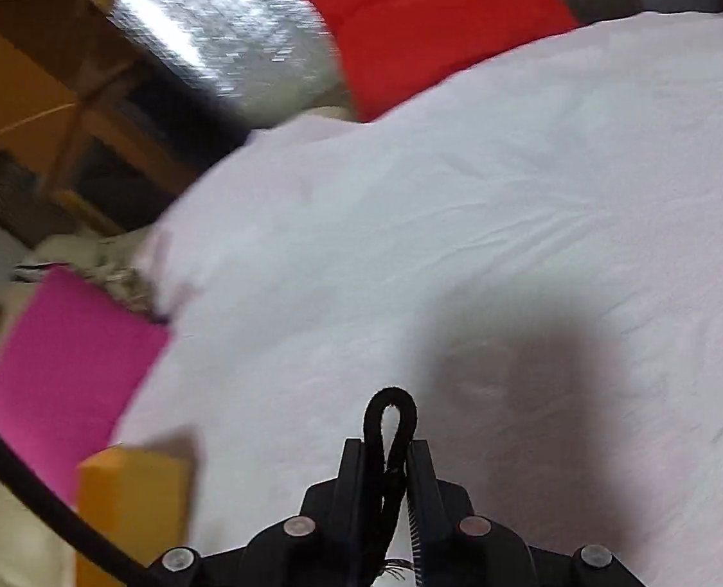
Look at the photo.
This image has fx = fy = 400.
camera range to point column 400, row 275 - 11.1 inches
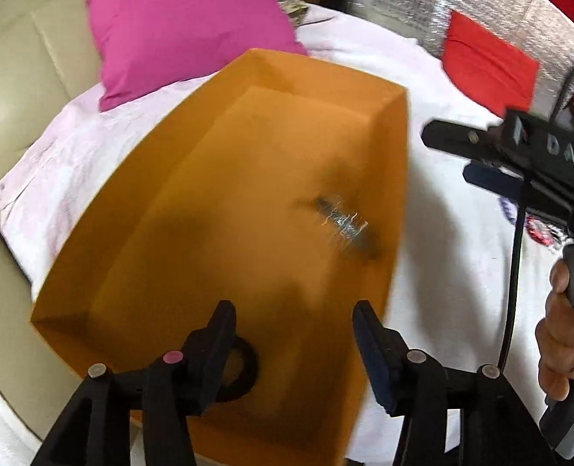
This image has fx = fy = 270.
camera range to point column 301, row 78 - 11.2 inches
